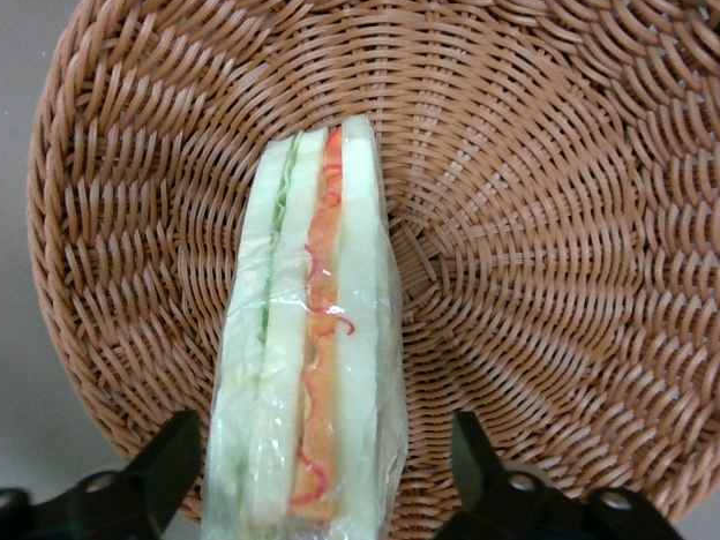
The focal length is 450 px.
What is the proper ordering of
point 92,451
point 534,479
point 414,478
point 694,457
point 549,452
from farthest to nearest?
point 92,451 → point 414,478 → point 549,452 → point 694,457 → point 534,479

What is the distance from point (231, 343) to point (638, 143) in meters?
0.175

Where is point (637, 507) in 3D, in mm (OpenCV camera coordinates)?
(59, 50, 93)

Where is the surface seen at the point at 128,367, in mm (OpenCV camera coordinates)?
(-107, 45, 206)

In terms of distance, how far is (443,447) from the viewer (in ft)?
0.744

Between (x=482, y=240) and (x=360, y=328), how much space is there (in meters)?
0.089

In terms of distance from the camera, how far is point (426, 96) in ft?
0.615

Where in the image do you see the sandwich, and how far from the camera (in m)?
(309,339), 0.132 m

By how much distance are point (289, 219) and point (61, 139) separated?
0.308ft

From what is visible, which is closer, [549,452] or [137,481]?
[137,481]

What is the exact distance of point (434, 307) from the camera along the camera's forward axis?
0.685 feet

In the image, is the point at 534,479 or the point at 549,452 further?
the point at 549,452

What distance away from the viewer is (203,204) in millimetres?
210

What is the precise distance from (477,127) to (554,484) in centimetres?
16.1

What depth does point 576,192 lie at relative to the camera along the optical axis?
0.612ft

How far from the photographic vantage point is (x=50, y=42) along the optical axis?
0.700ft

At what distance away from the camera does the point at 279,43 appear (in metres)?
0.190

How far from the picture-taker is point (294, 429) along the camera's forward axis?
0.120 meters
